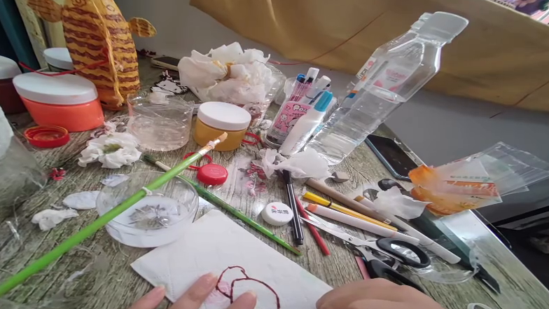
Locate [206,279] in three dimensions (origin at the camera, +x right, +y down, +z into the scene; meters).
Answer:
(-0.046, 0.113, 0.134)

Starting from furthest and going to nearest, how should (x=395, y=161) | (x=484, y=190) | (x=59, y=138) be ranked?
(x=395, y=161) > (x=484, y=190) > (x=59, y=138)

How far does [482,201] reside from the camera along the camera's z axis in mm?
295

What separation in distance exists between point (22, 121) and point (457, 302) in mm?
491

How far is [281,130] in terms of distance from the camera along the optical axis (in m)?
0.325

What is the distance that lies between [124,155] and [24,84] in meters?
0.127

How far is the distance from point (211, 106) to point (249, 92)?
6.8cm

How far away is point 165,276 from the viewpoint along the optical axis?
130 mm

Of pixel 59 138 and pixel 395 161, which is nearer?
pixel 59 138

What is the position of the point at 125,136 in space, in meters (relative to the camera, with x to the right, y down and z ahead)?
(-0.141, -0.023, 0.200)

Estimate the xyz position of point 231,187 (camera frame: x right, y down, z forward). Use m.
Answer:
(-0.047, 0.047, 0.233)

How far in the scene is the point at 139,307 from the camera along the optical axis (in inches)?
4.22

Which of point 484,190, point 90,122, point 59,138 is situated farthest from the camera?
point 484,190

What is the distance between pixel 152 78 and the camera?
16.23 inches

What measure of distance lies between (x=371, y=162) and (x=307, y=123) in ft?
0.590

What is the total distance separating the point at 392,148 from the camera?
47.3cm

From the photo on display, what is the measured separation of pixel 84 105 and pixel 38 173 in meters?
0.104

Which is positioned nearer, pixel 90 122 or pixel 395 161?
pixel 90 122

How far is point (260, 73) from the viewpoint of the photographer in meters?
0.312

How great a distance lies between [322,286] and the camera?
0.167 meters

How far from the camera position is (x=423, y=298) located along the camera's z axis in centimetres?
11.9

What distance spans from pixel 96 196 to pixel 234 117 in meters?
0.178

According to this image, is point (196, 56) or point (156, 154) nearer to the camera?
point (156, 154)
